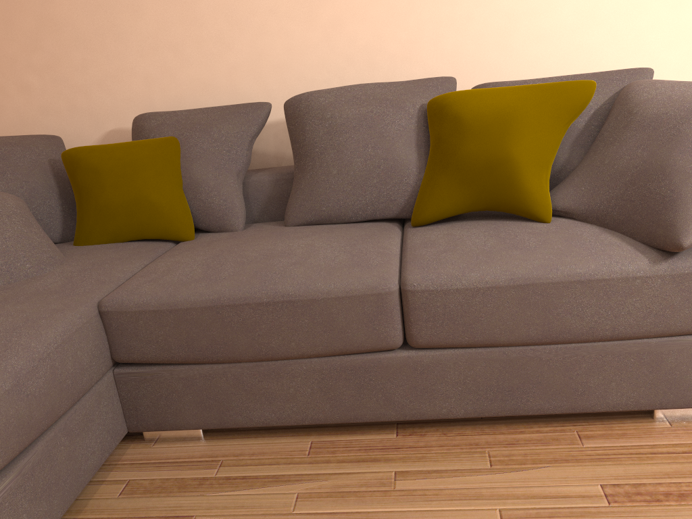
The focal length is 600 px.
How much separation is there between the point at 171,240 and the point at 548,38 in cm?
203

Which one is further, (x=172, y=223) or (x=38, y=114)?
(x=38, y=114)

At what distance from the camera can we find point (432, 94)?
101 inches

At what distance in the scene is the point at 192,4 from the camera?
3.02 m

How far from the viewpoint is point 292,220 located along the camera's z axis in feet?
8.51

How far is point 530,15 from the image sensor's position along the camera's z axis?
2.88 meters

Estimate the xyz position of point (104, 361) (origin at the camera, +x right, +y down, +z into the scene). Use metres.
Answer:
(-0.80, 0.34, 1.98)

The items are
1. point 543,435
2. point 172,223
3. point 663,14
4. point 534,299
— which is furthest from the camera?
point 663,14

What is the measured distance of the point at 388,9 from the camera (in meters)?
2.93

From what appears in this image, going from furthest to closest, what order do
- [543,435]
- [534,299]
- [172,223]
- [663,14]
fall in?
[663,14] > [172,223] > [543,435] > [534,299]

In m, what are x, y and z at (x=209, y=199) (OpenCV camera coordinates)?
(-0.61, -0.27, 2.67)

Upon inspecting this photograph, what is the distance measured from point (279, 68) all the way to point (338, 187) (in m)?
0.95

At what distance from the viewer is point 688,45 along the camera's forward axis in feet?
9.33

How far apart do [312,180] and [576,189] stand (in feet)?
3.46

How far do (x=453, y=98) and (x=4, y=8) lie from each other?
2432mm

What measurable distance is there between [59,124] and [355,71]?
5.42 feet

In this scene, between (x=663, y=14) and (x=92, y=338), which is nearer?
(x=92, y=338)

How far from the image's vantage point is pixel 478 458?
183cm

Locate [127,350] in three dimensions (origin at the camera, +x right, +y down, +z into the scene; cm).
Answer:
(-73, 30, 200)

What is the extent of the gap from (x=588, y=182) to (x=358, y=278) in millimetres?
880

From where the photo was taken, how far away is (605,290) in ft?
5.76

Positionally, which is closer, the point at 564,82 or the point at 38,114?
the point at 564,82

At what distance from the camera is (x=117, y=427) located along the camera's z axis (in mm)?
2043
